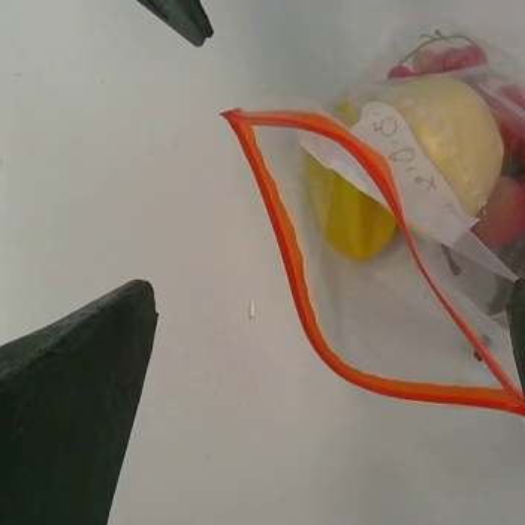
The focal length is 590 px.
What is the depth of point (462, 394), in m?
0.272
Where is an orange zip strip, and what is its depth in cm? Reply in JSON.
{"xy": [507, 400], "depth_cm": 26.1}
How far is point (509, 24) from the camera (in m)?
0.475
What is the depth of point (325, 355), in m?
0.303
